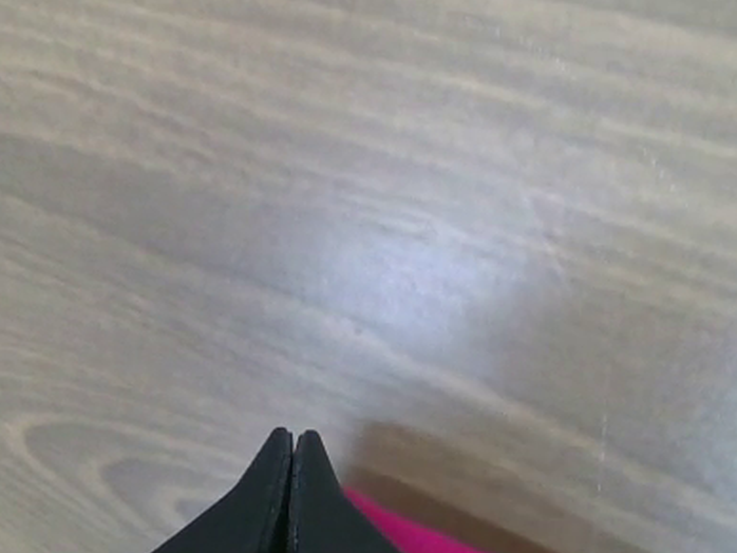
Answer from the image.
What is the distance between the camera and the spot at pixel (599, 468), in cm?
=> 16.4cm
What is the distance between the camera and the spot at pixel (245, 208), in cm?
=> 18.8cm
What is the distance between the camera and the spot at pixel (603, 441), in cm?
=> 16.4cm
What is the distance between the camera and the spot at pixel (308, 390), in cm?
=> 18.1cm
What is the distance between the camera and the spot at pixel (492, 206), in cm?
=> 17.4cm
